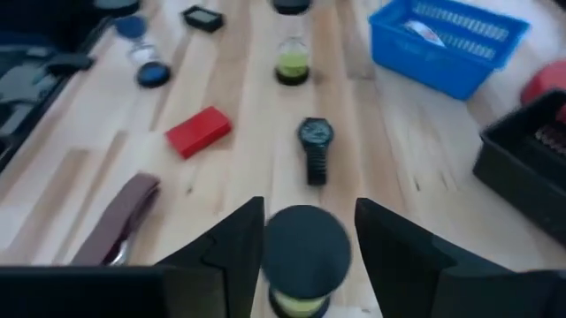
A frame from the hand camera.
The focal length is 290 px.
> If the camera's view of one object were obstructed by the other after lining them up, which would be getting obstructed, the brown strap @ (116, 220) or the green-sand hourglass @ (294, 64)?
the green-sand hourglass
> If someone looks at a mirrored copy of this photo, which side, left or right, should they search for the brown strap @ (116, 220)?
right
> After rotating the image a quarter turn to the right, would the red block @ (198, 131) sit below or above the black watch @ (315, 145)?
above
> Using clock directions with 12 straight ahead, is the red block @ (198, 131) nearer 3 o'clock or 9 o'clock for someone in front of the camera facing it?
3 o'clock
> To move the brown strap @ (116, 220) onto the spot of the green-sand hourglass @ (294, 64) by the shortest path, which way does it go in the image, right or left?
right
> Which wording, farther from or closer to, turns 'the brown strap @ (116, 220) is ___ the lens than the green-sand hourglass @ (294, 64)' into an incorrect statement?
farther from
